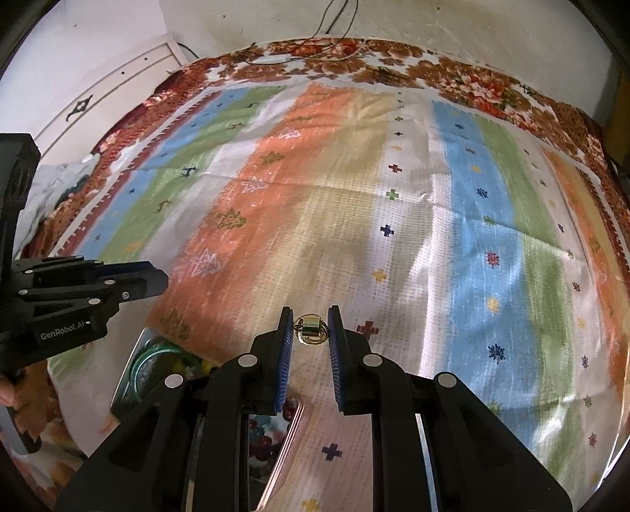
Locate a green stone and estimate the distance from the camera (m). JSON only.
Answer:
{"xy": [310, 330], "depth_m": 0.119}

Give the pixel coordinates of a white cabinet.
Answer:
[99, 95]

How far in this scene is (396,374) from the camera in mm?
69

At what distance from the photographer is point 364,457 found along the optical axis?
14.2cm

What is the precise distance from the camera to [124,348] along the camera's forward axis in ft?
0.667

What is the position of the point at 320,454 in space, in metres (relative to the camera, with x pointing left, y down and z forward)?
(-0.005, 0.158, 0.148)

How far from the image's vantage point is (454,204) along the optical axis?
10.82 inches

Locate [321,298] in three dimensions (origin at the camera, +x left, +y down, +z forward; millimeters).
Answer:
(-7, 39, 232)

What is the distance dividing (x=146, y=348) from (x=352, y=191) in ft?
0.940

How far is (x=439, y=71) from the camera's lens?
20.74 inches

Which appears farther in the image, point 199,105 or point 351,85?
point 199,105

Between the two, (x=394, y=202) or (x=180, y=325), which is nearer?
(x=180, y=325)

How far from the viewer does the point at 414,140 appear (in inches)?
14.01

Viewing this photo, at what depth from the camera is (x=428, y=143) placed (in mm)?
348

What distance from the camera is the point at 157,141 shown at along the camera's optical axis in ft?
1.516

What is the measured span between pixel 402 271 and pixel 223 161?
0.327 meters

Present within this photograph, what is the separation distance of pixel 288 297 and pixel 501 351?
0.229 meters

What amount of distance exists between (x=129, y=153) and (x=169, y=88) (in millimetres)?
481

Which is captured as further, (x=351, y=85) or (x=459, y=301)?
(x=351, y=85)
